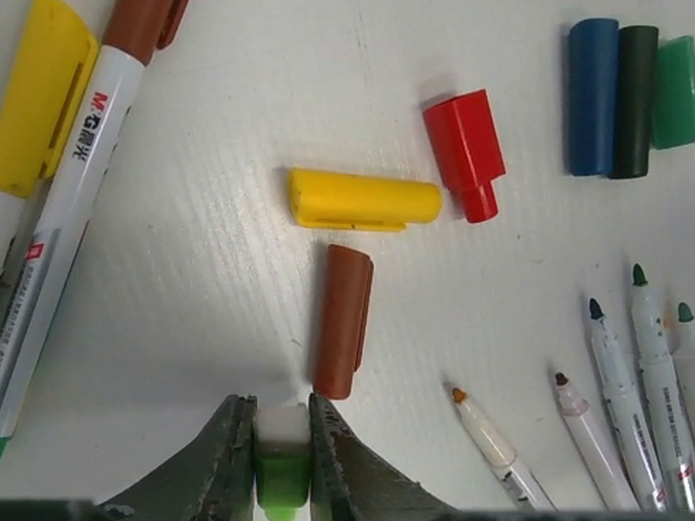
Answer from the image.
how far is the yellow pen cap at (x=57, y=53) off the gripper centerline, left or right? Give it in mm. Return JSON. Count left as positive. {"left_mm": 48}
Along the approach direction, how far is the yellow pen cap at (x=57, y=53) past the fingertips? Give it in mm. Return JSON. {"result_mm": 37}
